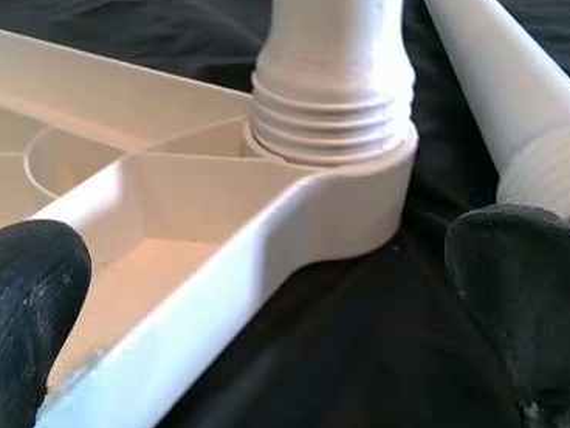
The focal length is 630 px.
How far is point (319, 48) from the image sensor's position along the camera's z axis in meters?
0.181

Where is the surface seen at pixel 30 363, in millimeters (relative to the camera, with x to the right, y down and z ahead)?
(-31, 18, 73)

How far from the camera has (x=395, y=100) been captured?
193mm

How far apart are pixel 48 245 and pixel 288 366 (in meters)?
0.099

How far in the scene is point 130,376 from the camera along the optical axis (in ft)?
0.446

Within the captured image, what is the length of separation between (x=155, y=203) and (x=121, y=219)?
0.013 m

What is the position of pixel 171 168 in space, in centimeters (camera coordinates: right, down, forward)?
(-3.7, -1.5, 19.6)

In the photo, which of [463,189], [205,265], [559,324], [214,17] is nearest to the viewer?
[559,324]

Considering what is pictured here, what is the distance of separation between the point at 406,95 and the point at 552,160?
47mm

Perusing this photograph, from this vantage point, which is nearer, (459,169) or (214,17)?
(459,169)

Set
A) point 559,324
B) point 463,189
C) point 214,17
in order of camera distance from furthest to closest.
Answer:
point 214,17, point 463,189, point 559,324

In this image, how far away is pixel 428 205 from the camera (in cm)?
23.1

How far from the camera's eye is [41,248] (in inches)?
3.30

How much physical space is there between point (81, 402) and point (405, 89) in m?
0.131

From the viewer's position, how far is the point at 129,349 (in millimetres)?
132

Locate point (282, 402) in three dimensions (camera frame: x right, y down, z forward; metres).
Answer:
(-0.001, 0.047, 0.161)

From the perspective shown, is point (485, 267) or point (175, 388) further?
point (175, 388)

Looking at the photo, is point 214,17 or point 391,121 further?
point 214,17

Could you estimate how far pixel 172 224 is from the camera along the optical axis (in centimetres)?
20.4

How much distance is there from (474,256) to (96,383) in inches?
3.06

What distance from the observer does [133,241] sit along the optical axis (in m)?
0.202

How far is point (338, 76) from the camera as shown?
183 millimetres

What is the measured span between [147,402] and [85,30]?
0.331m
